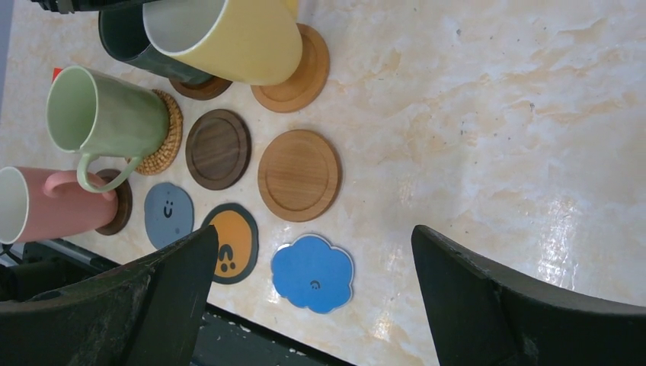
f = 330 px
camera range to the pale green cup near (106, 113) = 31.8 cm
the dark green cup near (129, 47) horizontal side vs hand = left
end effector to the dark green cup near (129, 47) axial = 22.6 cm
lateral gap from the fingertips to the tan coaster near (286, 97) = left by 3.3 cm
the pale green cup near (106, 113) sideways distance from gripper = left by 20.7 cm
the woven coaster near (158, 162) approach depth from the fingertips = 20.1 cm
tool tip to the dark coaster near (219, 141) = 25.1 cm
